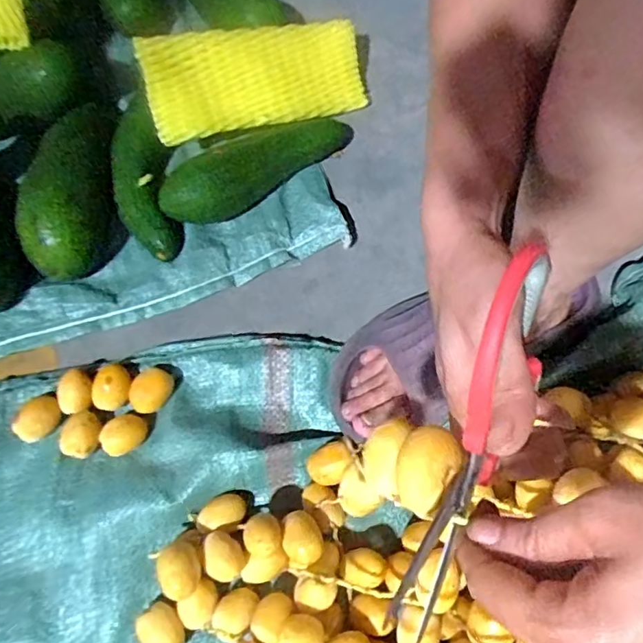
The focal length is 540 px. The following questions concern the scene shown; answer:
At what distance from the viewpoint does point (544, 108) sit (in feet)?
0.902

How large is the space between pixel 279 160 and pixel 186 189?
0.312 feet

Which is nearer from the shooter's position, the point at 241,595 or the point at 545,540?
the point at 545,540

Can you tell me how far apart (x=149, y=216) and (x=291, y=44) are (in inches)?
8.87

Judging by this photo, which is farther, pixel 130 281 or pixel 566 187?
pixel 130 281

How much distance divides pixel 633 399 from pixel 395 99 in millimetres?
391

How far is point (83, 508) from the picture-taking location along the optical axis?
43.7cm

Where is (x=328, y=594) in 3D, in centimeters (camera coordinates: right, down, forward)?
(0.5, 19.6, 38.9)

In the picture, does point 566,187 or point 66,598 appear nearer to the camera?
point 566,187

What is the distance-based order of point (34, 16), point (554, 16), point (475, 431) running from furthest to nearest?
point (34, 16) > point (554, 16) > point (475, 431)

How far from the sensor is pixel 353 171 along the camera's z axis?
0.575 metres

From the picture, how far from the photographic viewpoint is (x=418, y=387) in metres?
0.441

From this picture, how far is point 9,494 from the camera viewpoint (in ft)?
1.471

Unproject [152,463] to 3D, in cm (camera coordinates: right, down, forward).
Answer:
(-14.2, 12.0, 45.6)

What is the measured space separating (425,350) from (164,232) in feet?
0.888

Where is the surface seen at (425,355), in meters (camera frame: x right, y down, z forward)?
(0.084, 0.028, 0.443)

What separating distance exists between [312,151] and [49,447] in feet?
1.217

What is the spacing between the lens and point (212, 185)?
0.498 m

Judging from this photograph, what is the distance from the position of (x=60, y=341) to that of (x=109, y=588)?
0.716 feet

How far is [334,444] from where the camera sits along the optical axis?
17.88 inches

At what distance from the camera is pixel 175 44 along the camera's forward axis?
502 millimetres

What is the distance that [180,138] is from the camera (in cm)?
51.4

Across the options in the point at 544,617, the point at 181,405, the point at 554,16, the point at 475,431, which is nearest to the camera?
the point at 544,617
